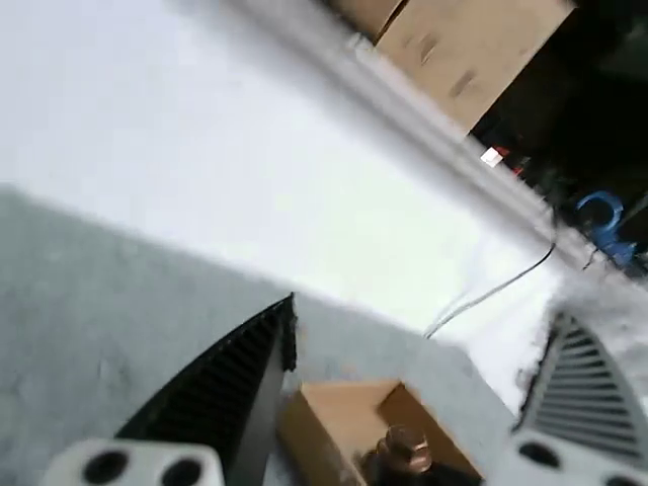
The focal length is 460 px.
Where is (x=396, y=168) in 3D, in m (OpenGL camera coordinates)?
(0.084, 0.087, -0.523)

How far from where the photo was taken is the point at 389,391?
429 mm

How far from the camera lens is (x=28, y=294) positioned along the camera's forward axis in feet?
0.948

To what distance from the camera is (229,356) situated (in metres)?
0.104

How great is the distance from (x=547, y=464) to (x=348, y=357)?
412mm

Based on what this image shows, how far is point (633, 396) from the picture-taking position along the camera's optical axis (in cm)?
8.5

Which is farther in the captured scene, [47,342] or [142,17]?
[142,17]

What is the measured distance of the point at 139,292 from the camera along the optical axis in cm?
35.5

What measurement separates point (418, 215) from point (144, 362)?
1.266 feet

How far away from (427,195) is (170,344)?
0.361 m

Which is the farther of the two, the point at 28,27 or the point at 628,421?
the point at 28,27

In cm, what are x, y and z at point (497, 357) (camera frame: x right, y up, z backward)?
(32.3, -21.0, -84.6)

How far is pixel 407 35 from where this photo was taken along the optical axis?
1.358 ft

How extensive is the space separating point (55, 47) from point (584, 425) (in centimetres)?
40.2

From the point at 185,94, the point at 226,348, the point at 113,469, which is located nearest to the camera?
the point at 113,469

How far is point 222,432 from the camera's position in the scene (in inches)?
3.33

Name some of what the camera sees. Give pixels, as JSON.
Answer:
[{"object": "box", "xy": [329, 423]}]

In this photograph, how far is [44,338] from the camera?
0.269 m
